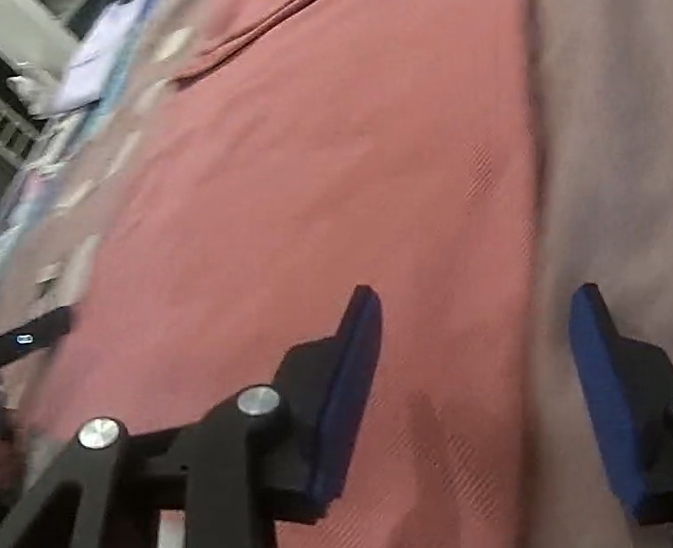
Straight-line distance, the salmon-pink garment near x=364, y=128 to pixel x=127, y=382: 191 mm.
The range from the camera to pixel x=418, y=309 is 161 mm.
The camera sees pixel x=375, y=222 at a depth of 195 mm.
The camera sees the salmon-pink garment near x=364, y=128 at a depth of 231 mm.
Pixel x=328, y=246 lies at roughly 211 mm from the camera.
